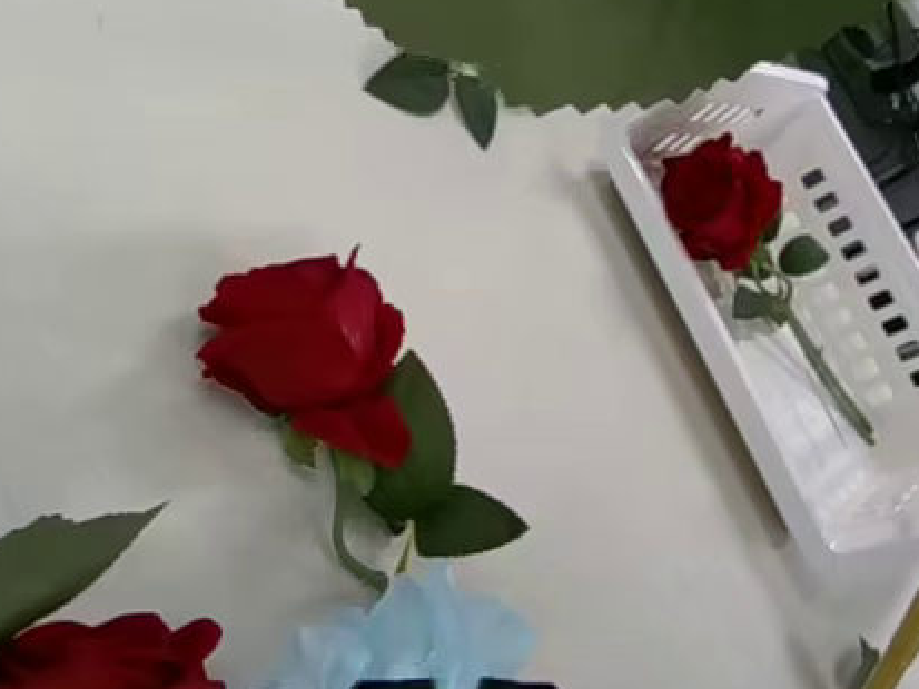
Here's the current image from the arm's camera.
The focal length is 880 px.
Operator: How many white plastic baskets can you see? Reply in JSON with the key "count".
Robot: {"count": 1}
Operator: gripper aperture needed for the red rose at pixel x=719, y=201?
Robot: Around 81 mm across.
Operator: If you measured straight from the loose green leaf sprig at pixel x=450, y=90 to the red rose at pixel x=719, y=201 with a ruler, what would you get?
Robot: 203 mm
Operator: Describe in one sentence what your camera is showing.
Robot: Artificial-looking red roses with green leaves lie on a pale surface, one of them inside a white plastic basket at the right, with something light blue at the bottom edge.
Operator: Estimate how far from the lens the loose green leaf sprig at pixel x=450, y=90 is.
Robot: Looks like 585 mm.
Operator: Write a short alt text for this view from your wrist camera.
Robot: Red roses on a pale tabletop beside a white plastic basket.
